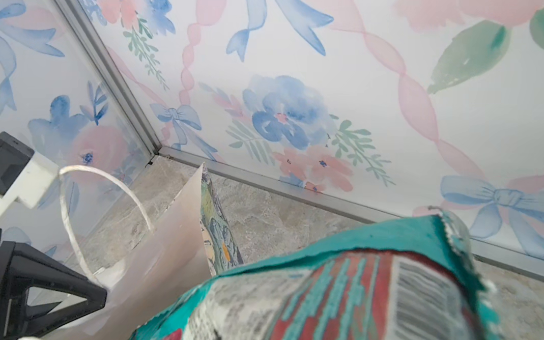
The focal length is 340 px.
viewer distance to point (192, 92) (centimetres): 62
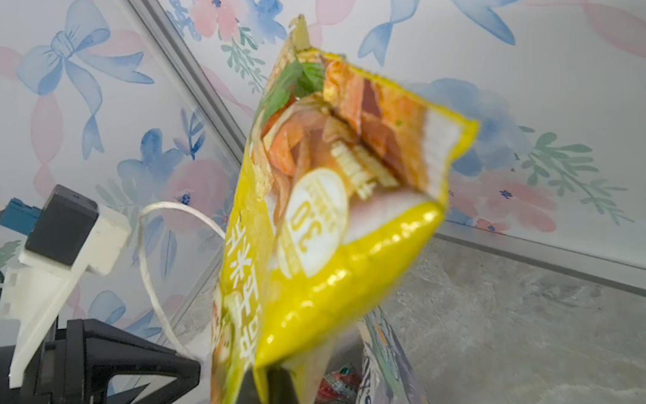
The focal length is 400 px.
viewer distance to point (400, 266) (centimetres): 7
